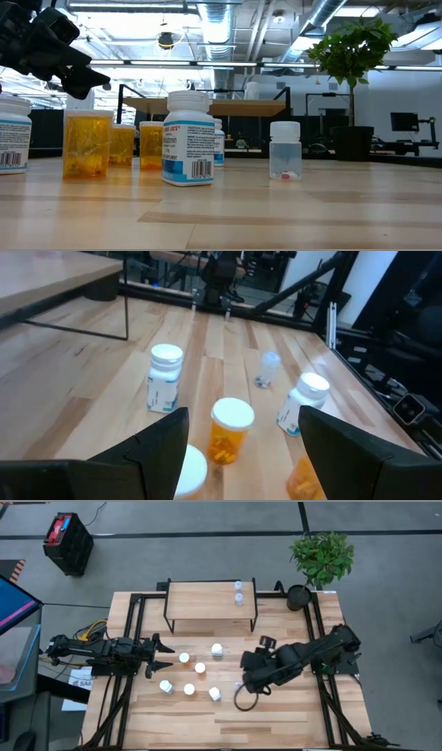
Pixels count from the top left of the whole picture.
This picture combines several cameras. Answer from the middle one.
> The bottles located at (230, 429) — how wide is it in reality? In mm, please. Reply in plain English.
Width-wise, the bottles located at (230, 429) comes in at 37 mm.
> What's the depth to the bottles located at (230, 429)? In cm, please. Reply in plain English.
The z-distance from the camera to the bottles located at (230, 429) is 22.0 cm.
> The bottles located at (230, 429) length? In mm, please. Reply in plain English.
The length of the bottles located at (230, 429) is about 77 mm.
